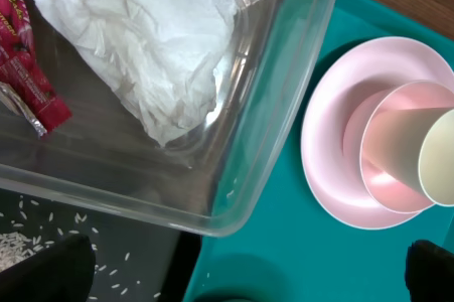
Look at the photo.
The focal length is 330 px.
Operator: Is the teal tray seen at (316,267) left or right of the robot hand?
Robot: Right
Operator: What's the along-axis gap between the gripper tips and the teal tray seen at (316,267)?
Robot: 17.5 cm
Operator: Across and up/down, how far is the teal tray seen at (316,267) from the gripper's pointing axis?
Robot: Right 6.8 cm, down 19.9 cm
